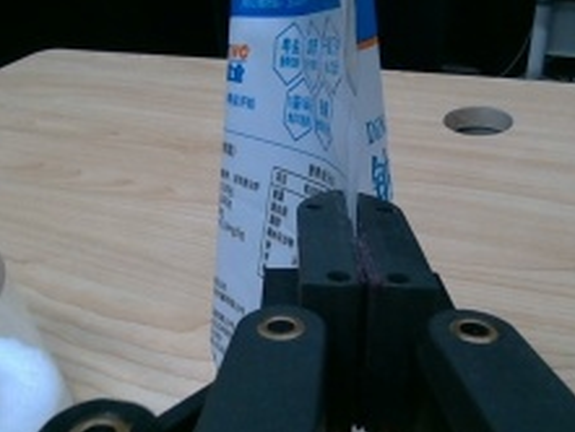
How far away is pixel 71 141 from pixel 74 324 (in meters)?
0.231

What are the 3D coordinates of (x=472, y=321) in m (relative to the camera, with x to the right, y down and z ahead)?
(0.025, 0.014, 0.075)

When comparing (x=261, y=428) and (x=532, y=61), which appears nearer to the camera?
(x=261, y=428)

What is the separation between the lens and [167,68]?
59.2 centimetres

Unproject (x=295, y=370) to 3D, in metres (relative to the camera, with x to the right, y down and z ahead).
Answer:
(0.001, 0.018, 0.065)

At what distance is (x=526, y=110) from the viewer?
0.417m

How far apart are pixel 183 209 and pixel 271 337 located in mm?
299

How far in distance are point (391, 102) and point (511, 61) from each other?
1369mm

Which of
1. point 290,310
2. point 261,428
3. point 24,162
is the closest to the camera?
point 261,428

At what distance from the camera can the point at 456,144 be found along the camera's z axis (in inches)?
15.31

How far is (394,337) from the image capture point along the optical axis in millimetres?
79

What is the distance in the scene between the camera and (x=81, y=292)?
306mm

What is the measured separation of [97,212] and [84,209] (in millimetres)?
11

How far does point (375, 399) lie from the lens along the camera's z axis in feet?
0.269

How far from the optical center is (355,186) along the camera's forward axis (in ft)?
0.396

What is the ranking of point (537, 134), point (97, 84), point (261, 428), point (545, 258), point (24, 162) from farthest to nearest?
point (97, 84) > point (24, 162) > point (537, 134) > point (545, 258) > point (261, 428)

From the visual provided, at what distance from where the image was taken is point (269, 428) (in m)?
0.056

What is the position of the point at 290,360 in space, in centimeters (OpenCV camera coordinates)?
(0.0, 1.7, 6.7)

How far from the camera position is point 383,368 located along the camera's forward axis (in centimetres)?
8.1

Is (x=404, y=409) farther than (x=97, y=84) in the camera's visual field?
No

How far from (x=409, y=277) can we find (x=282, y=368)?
2.5 centimetres

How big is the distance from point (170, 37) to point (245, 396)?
65.43 inches

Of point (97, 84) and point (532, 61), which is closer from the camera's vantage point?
point (97, 84)
